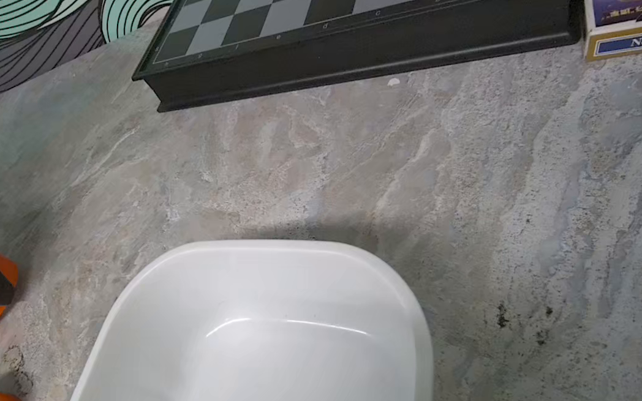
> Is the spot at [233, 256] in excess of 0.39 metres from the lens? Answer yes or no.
No
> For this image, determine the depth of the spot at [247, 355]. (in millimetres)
229 millimetres, roughly.
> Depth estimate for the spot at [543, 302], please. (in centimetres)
I'd say 20.8 centimetres.
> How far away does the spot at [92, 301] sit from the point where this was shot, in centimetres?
Roughly 30.2 centimetres from the viewpoint.
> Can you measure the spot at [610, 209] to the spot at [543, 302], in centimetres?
My estimate is 5.7 centimetres.
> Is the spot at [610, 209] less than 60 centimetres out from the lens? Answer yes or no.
Yes
